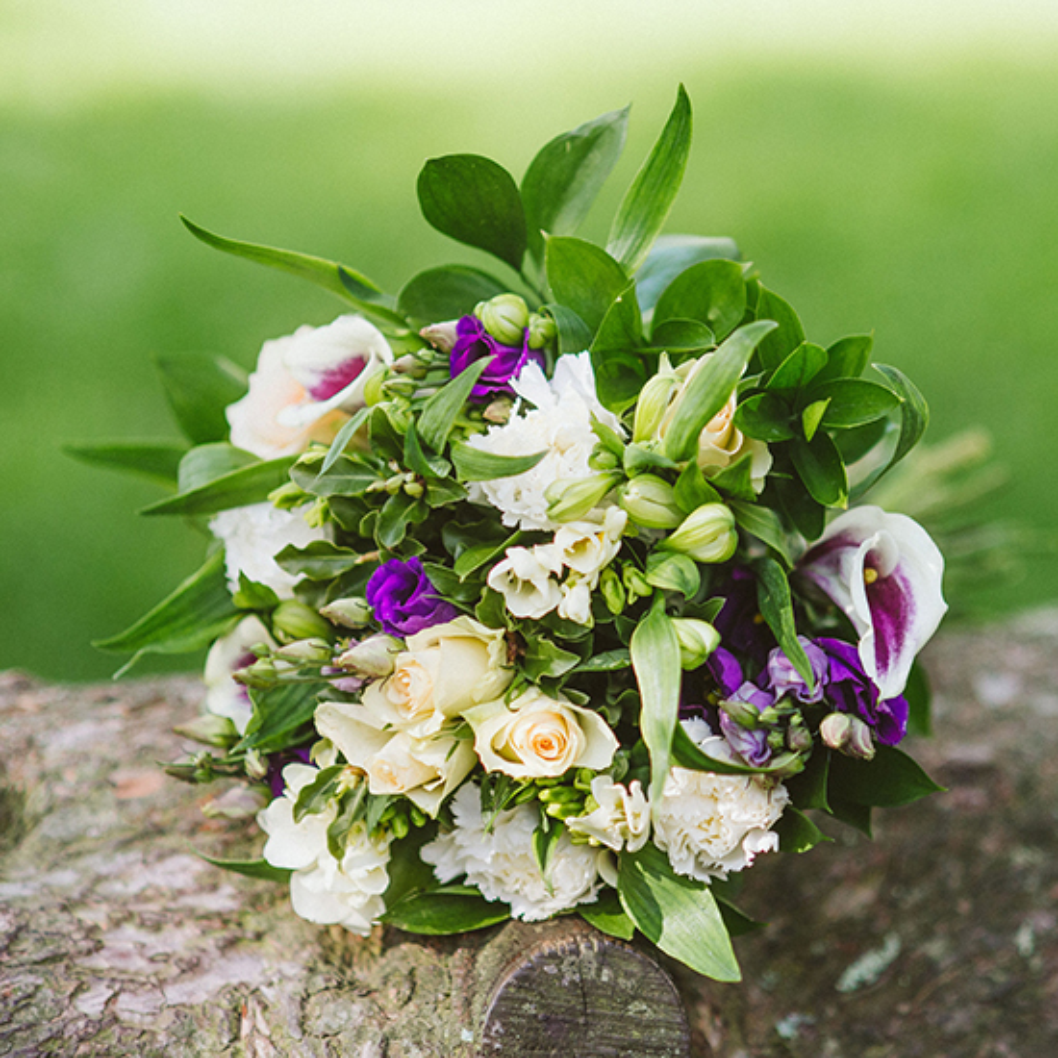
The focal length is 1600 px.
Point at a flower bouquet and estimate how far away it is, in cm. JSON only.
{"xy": [543, 568], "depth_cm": 55.3}
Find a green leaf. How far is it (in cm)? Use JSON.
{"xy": [308, 272], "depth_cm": 61.7}
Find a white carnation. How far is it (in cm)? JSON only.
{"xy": [512, 860], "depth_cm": 57.7}
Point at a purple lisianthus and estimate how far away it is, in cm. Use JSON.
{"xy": [862, 693], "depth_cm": 56.7}
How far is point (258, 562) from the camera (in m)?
0.614
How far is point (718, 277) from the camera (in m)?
0.576
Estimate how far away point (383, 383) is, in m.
0.580
